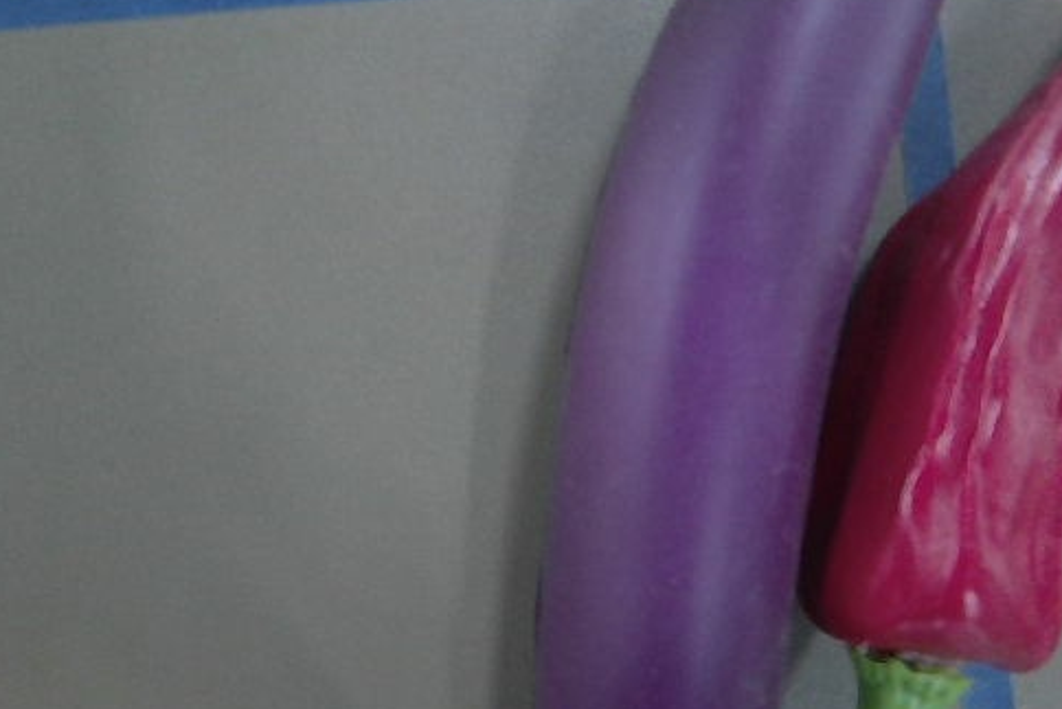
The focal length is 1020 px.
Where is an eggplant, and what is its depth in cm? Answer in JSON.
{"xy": [714, 446], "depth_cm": 14.2}
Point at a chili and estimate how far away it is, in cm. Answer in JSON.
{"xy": [1008, 383], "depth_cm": 14.6}
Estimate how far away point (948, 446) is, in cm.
14.3
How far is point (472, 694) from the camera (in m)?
0.178
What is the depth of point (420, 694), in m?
0.178
